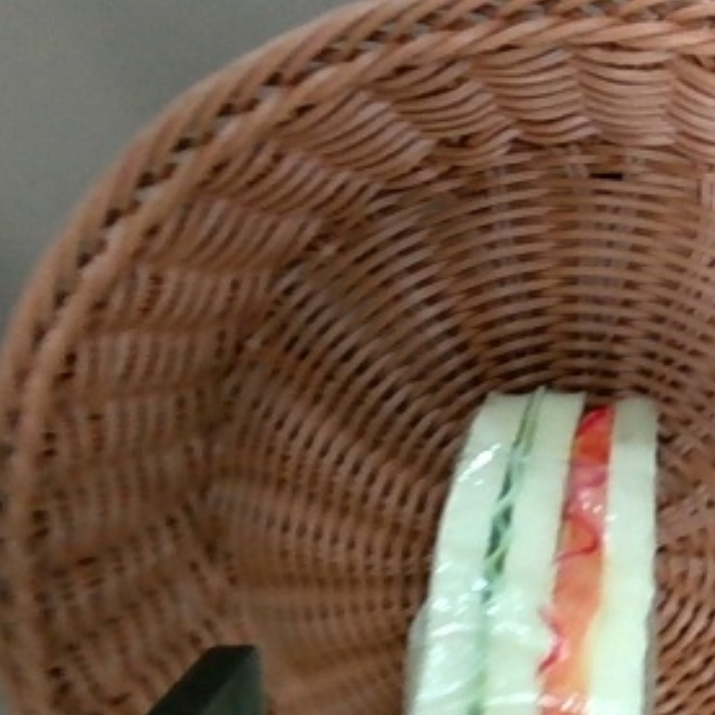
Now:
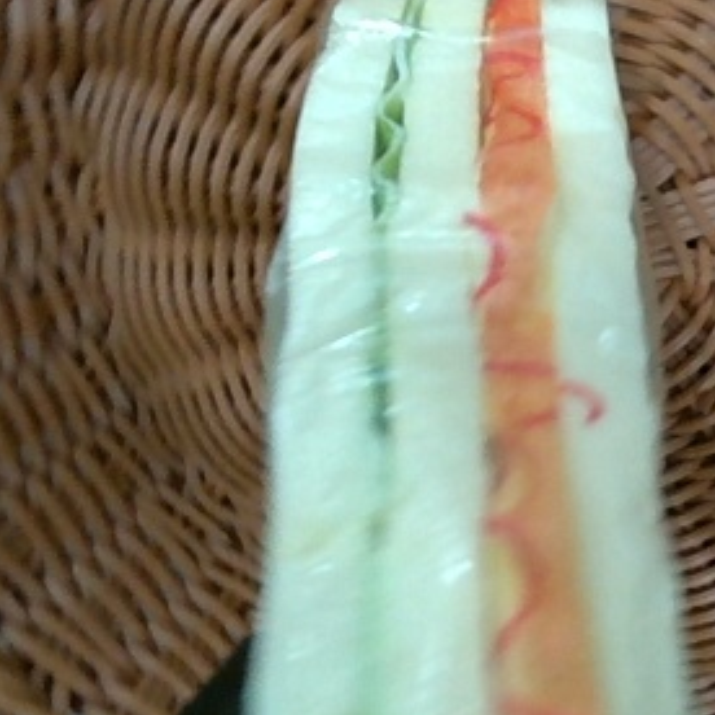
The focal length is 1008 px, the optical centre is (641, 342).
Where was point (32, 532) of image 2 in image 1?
out of view
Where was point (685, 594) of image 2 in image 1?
out of view
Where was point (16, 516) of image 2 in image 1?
out of view
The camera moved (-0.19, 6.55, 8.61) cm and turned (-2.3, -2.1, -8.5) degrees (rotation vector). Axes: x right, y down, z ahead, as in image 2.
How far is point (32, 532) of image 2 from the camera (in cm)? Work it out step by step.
Match in image 1: out of view, so can't triangulate
Estimated depth: about 20.0 cm
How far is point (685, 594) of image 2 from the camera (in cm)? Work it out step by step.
Match in image 1: out of view, so can't triangulate
Estimated depth: about 21.8 cm
